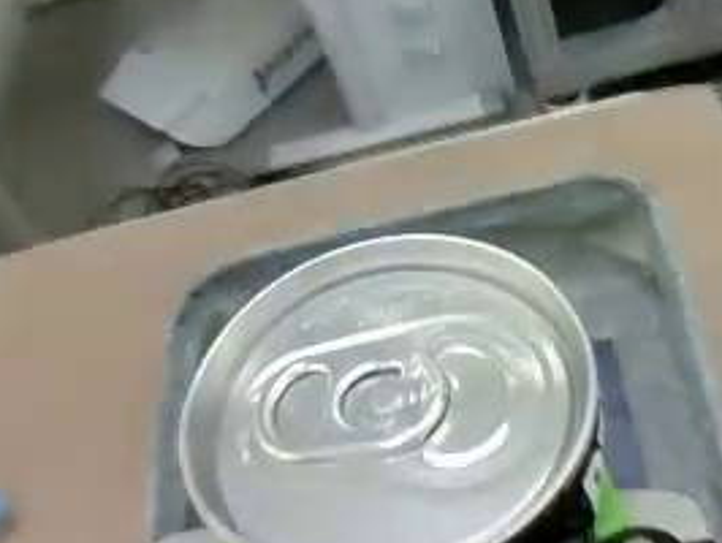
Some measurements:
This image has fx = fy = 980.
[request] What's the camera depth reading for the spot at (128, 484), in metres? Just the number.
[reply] 0.49
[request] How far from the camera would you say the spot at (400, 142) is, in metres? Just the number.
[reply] 1.86
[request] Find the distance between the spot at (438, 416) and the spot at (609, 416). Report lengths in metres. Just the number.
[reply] 0.33
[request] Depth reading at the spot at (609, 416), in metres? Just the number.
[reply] 0.43
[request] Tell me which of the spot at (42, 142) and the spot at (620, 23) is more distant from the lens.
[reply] spot at (42, 142)
